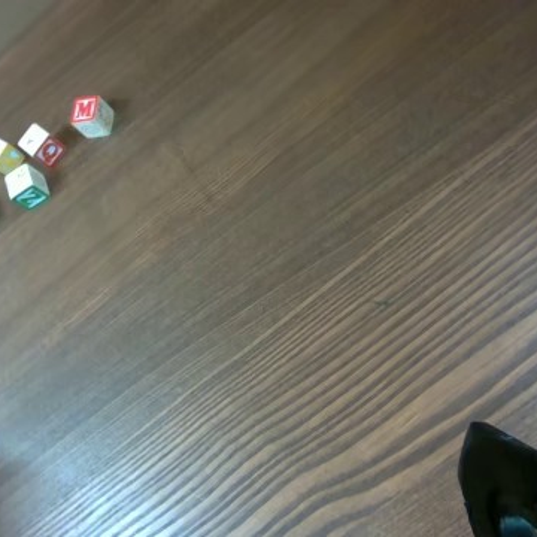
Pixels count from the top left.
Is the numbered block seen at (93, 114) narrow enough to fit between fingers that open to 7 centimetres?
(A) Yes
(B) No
A
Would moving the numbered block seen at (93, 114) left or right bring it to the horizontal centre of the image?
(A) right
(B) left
A
